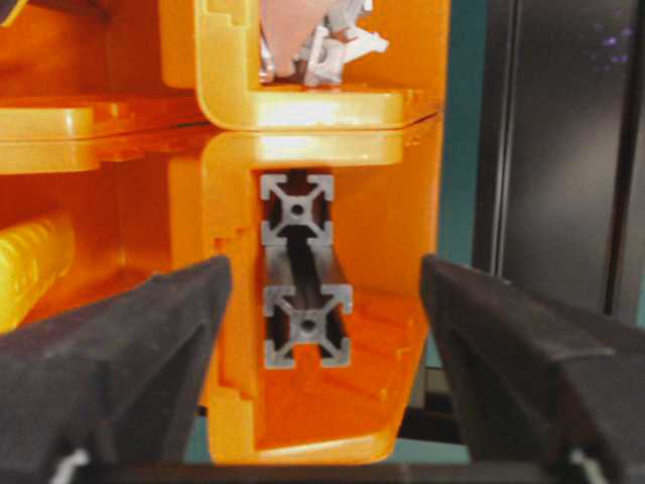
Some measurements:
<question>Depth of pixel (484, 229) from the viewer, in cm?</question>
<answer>32.5cm</answer>
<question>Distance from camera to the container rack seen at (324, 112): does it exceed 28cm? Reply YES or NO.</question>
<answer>NO</answer>
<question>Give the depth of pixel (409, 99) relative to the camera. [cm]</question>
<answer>23.2cm</answer>
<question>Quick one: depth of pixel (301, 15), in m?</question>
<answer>0.187m</answer>
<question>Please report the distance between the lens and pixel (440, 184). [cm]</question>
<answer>33.3cm</answer>
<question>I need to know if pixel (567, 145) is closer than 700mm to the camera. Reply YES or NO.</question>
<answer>YES</answer>
